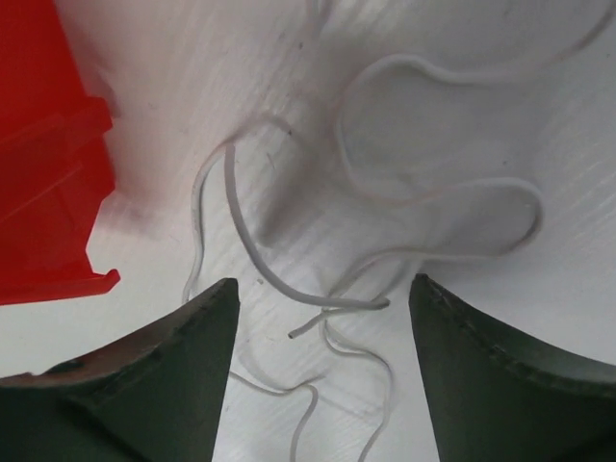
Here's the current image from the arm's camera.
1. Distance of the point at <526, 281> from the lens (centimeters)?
~13.7 centimeters
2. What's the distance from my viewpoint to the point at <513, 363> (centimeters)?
~7.1 centimeters
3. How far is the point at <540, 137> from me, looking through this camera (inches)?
~4.3 inches
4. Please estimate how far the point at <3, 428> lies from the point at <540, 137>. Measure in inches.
~4.9 inches
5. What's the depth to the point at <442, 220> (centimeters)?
~13.3 centimeters
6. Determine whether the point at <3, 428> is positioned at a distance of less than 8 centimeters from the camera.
Yep
